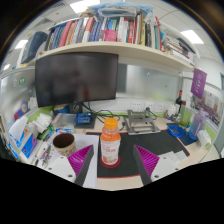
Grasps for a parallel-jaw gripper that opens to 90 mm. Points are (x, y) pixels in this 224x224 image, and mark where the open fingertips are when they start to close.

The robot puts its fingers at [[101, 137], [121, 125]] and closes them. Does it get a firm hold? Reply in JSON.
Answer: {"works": true}

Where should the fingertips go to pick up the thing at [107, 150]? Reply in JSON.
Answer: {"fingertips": [[99, 134], [122, 128]]}

